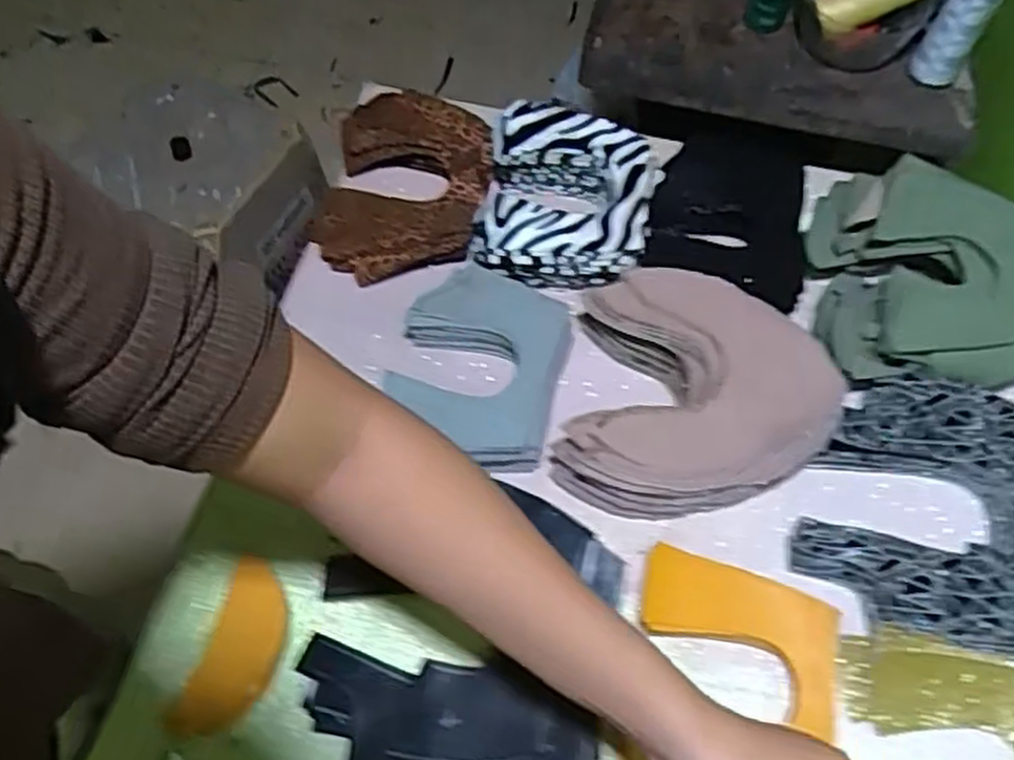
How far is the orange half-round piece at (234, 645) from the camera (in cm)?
53.1
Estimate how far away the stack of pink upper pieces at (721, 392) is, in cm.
59.9
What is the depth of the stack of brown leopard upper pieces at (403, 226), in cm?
70.7
